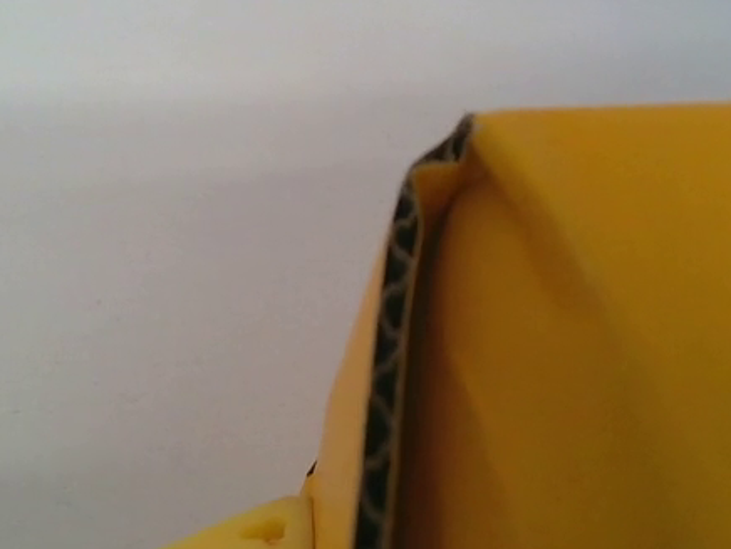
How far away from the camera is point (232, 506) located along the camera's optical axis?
123 mm

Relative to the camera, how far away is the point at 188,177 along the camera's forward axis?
0.539 feet

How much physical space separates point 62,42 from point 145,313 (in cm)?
9.1

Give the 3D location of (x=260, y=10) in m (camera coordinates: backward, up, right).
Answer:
(-0.208, 0.083, -0.033)

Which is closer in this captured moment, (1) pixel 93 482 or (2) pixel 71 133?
(1) pixel 93 482

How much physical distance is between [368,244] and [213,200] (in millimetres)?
40

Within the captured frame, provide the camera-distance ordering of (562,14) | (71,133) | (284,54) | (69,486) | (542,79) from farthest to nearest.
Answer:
(562,14) → (542,79) → (284,54) → (71,133) → (69,486)

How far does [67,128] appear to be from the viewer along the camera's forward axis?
0.16 metres

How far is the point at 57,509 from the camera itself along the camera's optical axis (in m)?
0.12

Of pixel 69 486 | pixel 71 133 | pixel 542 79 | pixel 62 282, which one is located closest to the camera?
pixel 69 486

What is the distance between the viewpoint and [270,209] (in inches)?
6.48

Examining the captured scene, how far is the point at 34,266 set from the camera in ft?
0.46

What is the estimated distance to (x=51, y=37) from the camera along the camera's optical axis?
18.0 cm

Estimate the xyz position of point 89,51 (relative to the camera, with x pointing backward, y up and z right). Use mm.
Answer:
(-181, 63, -78)

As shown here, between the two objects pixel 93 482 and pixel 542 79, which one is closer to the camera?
pixel 93 482

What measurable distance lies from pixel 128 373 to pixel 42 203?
0.05 metres

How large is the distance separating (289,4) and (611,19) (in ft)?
0.40

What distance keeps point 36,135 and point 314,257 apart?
0.252ft

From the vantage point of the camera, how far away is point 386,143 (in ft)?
0.61

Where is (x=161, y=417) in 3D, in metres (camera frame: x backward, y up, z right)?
(-0.129, -0.029, -0.041)

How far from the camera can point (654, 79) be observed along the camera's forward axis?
0.24 meters

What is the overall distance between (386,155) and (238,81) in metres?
0.05

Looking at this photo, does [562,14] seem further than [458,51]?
Yes
